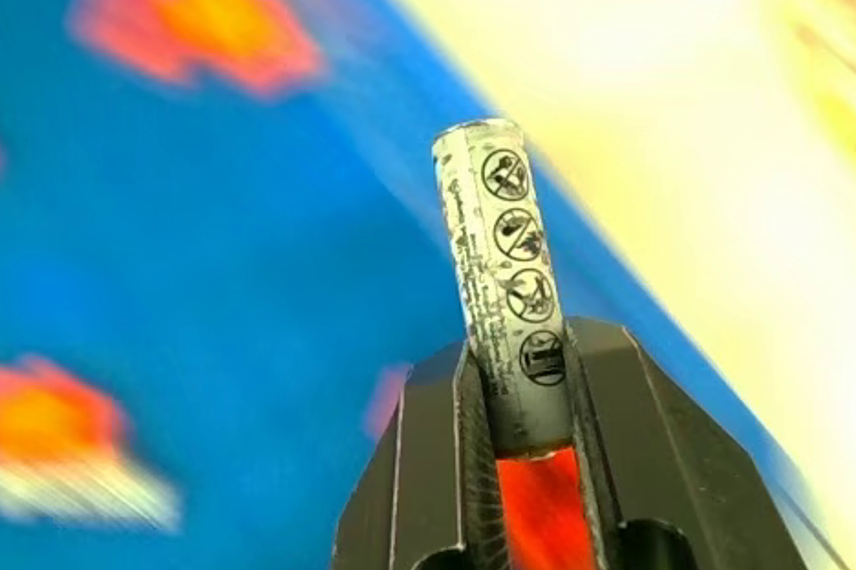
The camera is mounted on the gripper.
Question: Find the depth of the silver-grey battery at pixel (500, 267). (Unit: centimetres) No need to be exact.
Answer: around 10 cm

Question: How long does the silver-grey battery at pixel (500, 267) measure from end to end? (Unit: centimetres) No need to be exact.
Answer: around 5 cm

